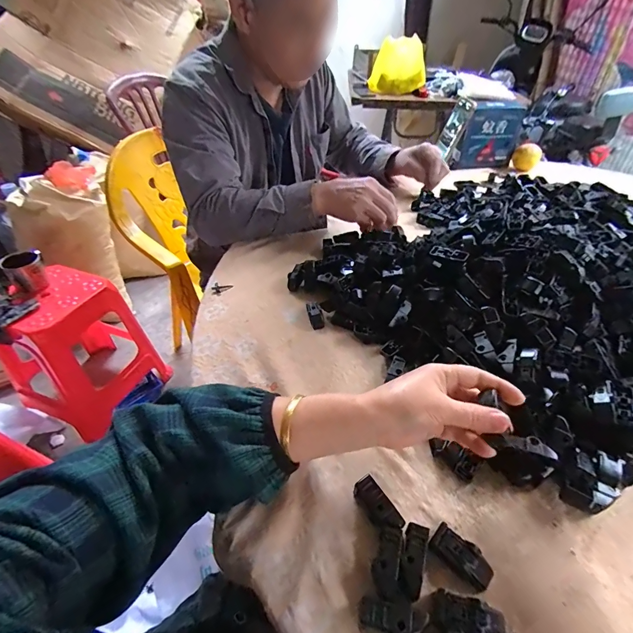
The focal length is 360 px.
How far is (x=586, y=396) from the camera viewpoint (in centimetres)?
35.2

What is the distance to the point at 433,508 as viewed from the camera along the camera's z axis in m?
0.326

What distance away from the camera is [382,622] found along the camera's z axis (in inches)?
9.96

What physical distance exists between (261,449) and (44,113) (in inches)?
83.85

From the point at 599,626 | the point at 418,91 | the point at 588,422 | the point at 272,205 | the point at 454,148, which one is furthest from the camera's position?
the point at 418,91

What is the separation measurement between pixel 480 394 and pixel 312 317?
0.251 meters

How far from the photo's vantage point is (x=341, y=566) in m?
0.295

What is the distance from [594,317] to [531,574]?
0.892 feet

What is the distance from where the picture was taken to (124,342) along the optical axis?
165.9 cm

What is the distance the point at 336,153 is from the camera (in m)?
0.997

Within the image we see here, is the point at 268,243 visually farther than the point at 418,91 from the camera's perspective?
No

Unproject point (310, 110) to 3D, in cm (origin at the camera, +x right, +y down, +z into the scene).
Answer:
(-1.6, -50.4, 87.8)

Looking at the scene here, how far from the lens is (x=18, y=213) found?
4.967 ft

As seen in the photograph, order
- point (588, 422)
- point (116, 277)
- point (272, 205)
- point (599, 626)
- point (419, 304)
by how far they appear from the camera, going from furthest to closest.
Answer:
point (116, 277), point (272, 205), point (419, 304), point (588, 422), point (599, 626)

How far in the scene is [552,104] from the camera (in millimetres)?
2006

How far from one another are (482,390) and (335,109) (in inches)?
34.33

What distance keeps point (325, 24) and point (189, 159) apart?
35.4 centimetres

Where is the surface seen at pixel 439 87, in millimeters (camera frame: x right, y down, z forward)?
(700, -1302, 2045)

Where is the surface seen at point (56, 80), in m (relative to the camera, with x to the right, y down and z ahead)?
(-1.358, -1.235, 1.877)

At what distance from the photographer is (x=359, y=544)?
308mm

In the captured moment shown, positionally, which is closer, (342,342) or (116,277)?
(342,342)

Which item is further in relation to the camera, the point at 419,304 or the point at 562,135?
the point at 562,135

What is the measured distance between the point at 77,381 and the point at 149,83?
1562mm
